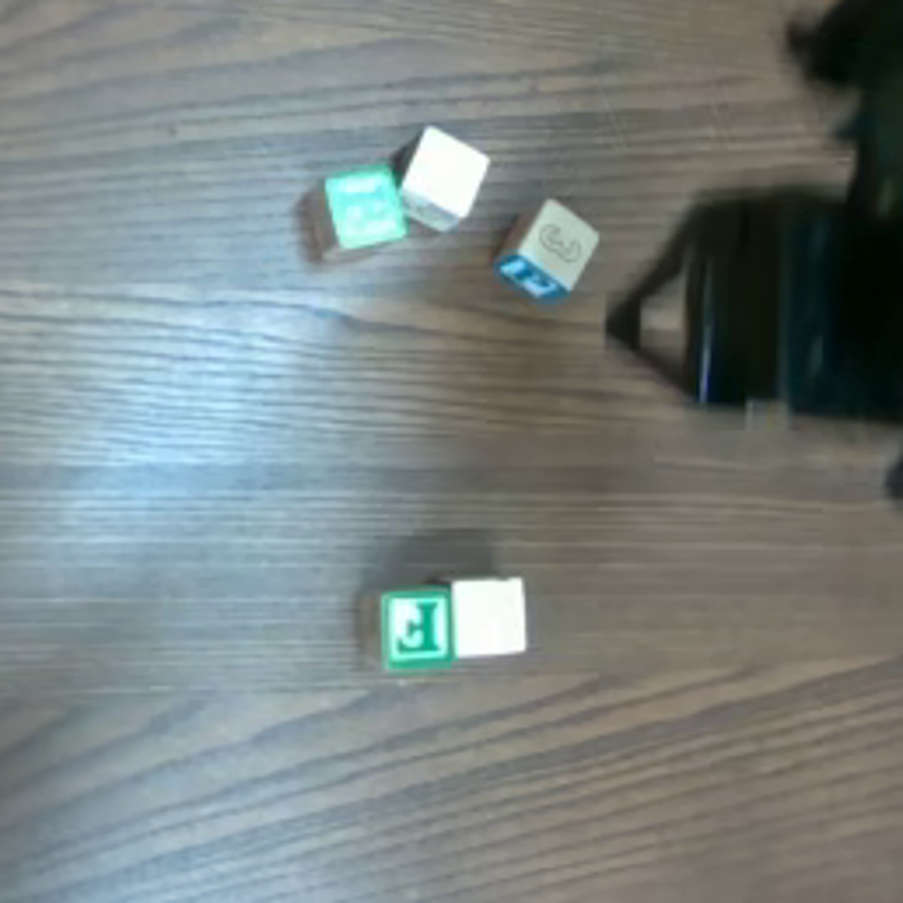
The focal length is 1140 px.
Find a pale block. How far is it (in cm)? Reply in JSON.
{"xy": [551, 246], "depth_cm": 48.5}
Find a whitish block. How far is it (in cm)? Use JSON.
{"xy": [439, 169], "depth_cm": 47.5}
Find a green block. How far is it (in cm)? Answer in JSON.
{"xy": [418, 610], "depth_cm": 44.6}
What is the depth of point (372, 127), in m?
0.50
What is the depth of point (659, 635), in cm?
50.9
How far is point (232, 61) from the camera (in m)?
0.49
